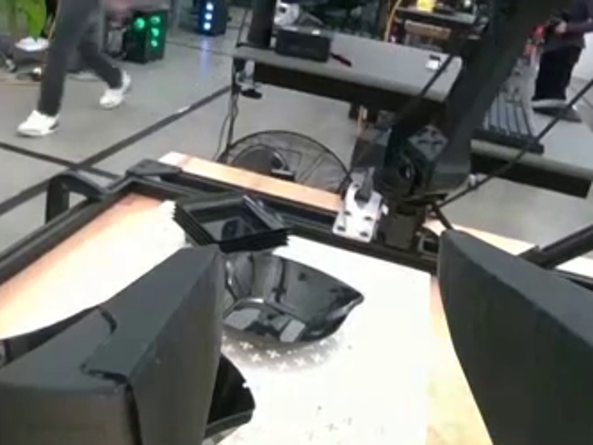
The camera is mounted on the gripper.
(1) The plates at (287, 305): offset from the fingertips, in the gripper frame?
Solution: left 0.1 centimetres; down 17.5 centimetres; forward 23.4 centimetres
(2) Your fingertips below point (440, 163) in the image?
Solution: yep
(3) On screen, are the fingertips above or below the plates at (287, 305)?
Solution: above
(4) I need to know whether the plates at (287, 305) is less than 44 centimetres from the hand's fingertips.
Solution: yep
